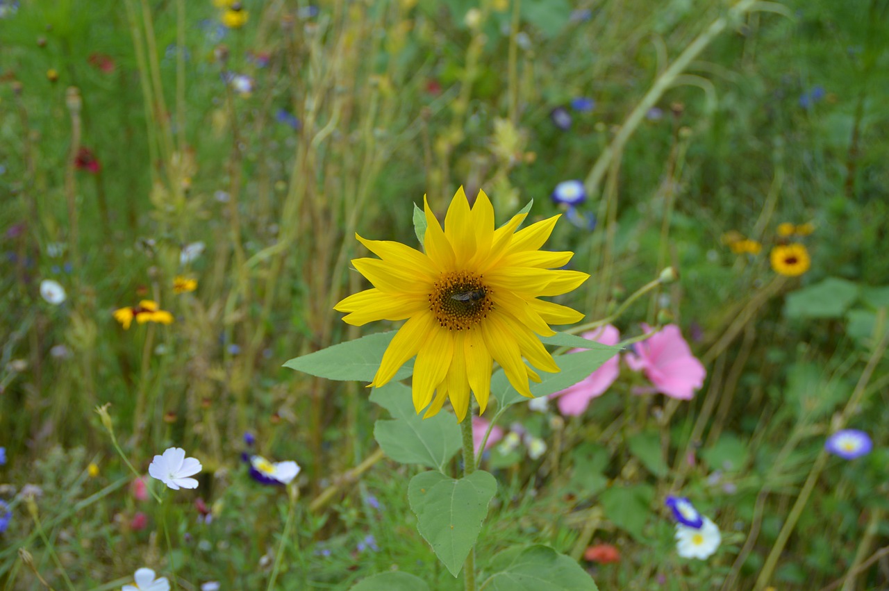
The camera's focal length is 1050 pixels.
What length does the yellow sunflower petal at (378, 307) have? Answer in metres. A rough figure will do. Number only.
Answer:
0.04
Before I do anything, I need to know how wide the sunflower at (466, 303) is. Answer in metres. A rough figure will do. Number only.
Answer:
0.09
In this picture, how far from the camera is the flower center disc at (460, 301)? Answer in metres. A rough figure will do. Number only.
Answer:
0.42
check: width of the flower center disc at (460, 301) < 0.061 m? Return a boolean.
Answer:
true
